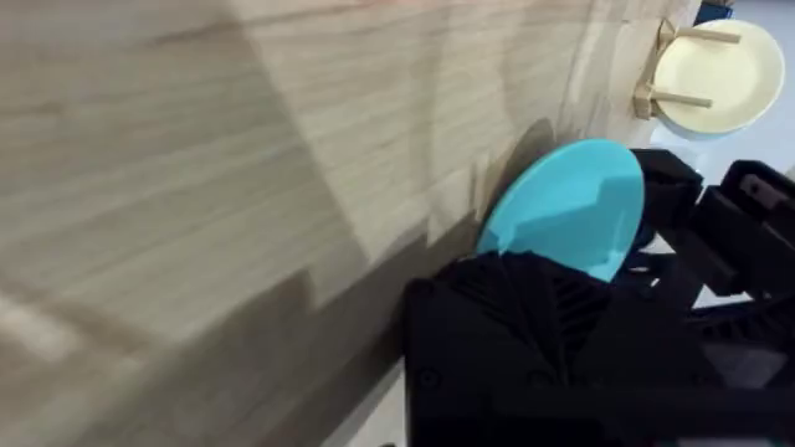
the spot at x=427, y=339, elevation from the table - 1 in.
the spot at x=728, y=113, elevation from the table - 3 in.
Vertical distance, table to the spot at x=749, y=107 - 4 in.
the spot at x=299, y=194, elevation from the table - 0 in.
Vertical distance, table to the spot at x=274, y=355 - 0 in.
